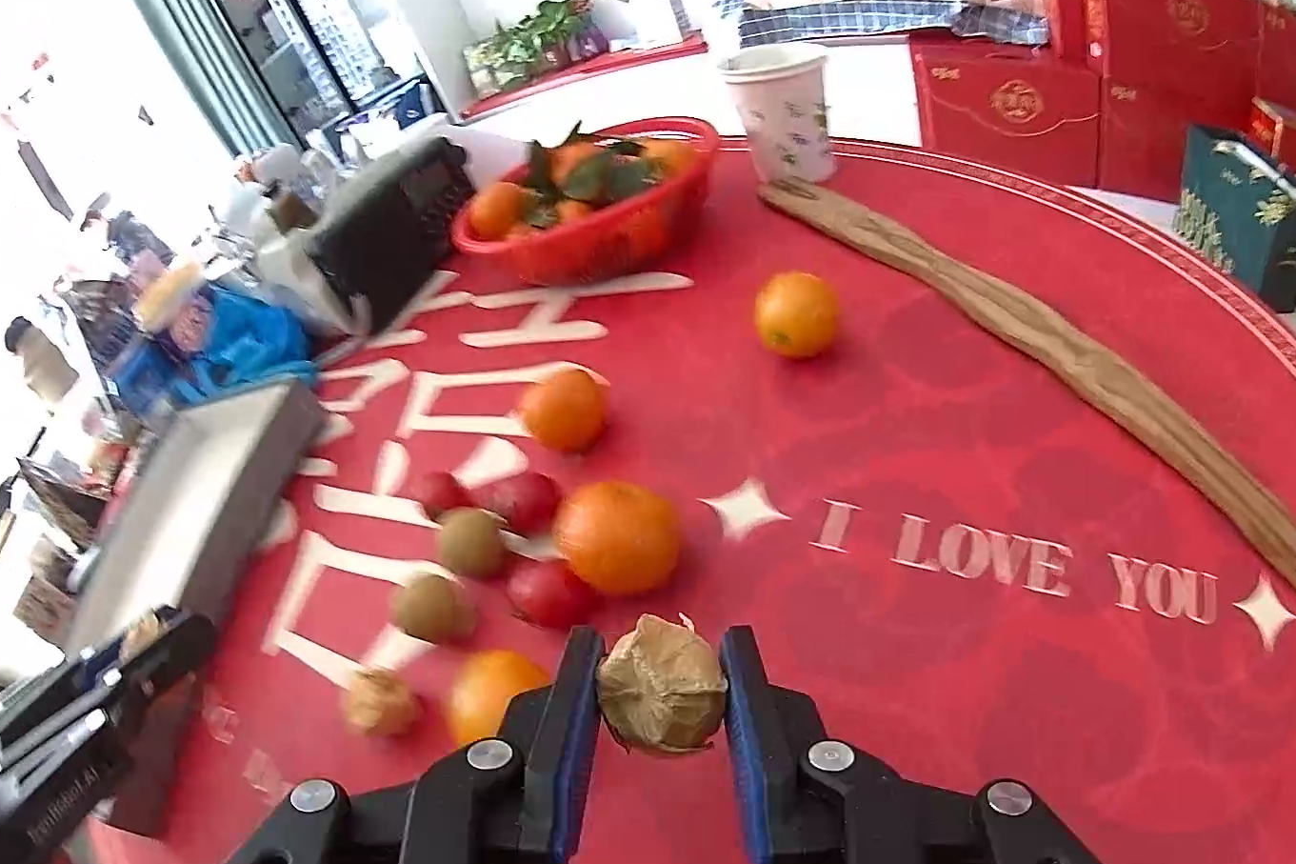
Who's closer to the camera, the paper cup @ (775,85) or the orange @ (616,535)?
Closer: the orange
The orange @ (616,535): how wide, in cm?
My estimate is 3.9cm.
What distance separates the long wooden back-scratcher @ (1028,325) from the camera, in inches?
Depth: 7.8in.
